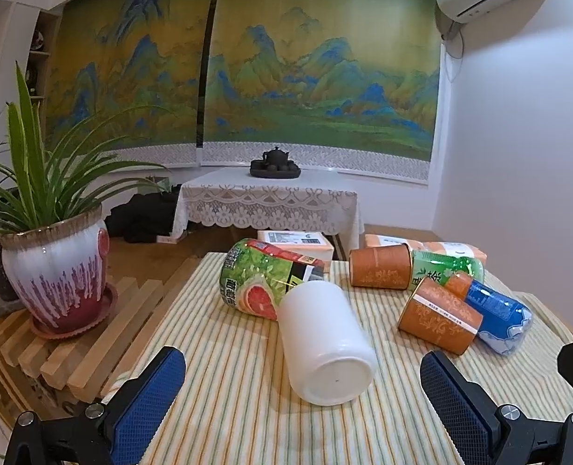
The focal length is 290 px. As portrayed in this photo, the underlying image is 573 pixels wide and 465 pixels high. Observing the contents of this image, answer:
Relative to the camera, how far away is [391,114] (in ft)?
5.318

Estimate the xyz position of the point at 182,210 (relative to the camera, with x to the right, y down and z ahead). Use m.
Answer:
(-0.430, -0.097, 1.132)

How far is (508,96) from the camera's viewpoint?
38.16 inches

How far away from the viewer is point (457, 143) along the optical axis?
4.918 ft

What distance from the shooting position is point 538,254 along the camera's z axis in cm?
81.3

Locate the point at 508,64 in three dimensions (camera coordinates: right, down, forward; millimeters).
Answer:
(1060, -881, 912)

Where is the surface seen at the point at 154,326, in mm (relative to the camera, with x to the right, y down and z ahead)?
(-169, 115, 322)

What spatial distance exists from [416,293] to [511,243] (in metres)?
1.132

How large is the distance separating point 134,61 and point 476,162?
225.6 cm

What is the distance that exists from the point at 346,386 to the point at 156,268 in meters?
1.076

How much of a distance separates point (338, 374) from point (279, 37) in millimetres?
1866

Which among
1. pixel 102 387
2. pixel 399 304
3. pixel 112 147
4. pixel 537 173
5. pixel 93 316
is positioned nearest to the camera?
pixel 102 387

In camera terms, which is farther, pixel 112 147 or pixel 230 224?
pixel 112 147

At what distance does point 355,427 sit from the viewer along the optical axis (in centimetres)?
18.5

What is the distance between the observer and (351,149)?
1.711 meters

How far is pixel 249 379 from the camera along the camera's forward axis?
236mm

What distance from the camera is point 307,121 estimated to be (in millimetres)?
1668

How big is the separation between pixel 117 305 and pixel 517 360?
1.834 ft

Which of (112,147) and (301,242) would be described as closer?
(301,242)

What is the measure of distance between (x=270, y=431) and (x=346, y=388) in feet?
0.230

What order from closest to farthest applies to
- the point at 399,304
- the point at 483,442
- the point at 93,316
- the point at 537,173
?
the point at 483,442, the point at 93,316, the point at 399,304, the point at 537,173

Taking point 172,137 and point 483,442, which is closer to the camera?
point 483,442

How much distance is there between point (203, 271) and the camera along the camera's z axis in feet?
1.424
